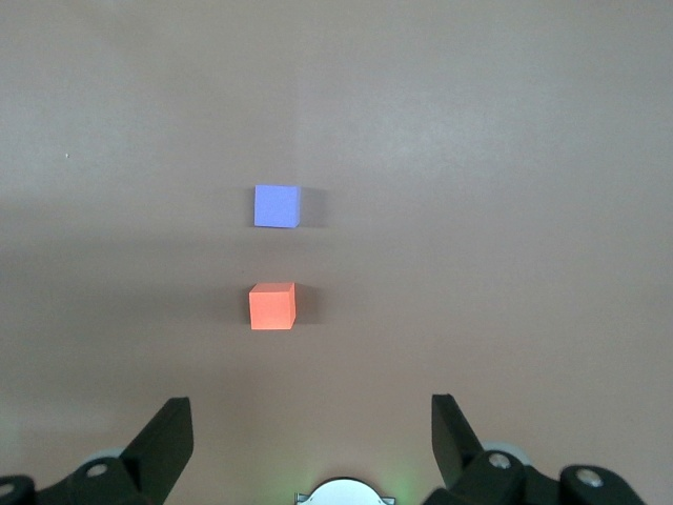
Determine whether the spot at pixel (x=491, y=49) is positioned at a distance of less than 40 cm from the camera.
No
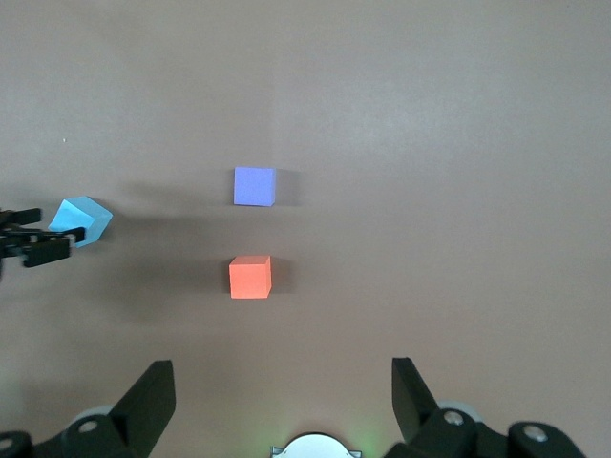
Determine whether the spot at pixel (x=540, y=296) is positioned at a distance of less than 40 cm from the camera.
No
